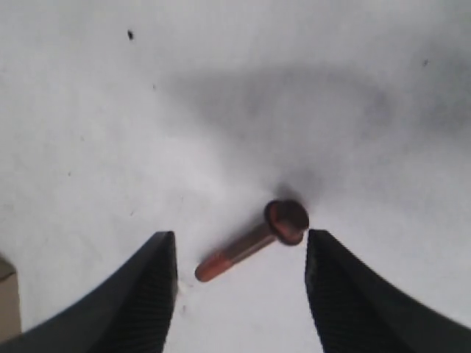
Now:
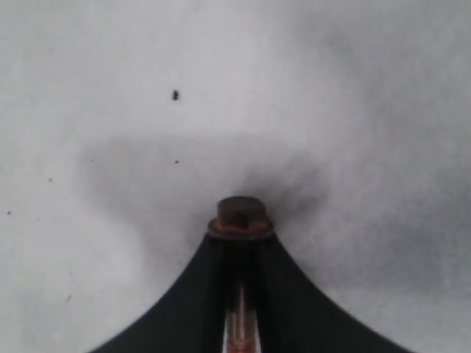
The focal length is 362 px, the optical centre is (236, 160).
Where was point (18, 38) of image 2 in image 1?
[21, 22]
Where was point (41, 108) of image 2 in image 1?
[58, 68]
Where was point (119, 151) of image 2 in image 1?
[119, 78]
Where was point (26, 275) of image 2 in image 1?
[104, 193]
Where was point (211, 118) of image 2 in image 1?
[167, 23]
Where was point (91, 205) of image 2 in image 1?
[120, 127]
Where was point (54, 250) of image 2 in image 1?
[112, 168]
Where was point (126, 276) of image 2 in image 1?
[164, 168]
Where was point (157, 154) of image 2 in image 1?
[144, 70]
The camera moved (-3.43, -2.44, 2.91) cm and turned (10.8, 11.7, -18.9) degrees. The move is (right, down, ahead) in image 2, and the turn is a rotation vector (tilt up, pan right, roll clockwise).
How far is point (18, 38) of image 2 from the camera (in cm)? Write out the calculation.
Match in image 1: (21, 22)
Lens distortion: small
With the camera's turn undone = (21, 22) rotated by (-10.8, -11.7, 18.9) degrees = (-18, 5)
Parallax in x = -18 - 18 = -36 px
Pixels from centre = -18 - 236 = -254 px
Depth = (focal length * move right - pixels from centre * move ahead) / parallax = (362 * (-3.43) - (-254) * 2.91) / (-36) = (-1241.66 - (-739.14)) / (-36) = -502.52 / (-36) = 14.0 cm
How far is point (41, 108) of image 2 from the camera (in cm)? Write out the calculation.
Match in image 1: (58, 68)
Lens distortion: small
With the camera's turn undone = (58, 68) rotated by (-10.8, -11.7, 18.9) degrees = (1, 62)
Parallax in y = 62 - 108 = -46 px
Pixels from centre = 62 - 160 = -98 px
Depth = (focal length * move down - pixels from centre * move ahead) / parallax = (362 * (-2.44) - (-98) * 2.91) / (-46) = (-883.28 - (-285.18)) / (-46) = -598.1 / (-46) = 13.0 cm
